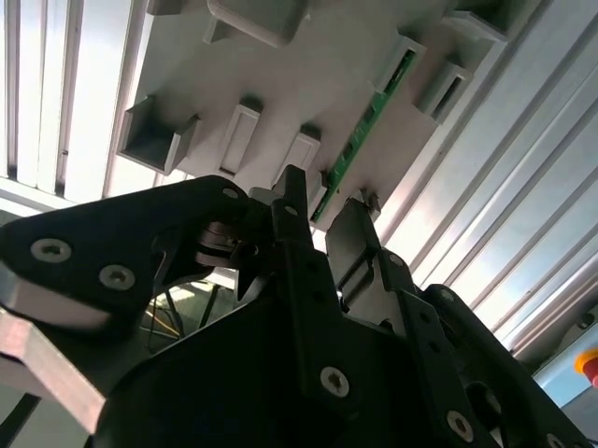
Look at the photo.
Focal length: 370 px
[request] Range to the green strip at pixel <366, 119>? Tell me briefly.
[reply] Depth: 26 centimetres.
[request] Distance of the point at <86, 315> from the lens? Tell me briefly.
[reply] Looks like 6 centimetres.
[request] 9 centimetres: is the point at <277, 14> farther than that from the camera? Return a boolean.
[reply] True
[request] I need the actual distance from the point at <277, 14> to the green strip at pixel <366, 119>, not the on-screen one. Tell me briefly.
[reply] Estimated: 15 centimetres.
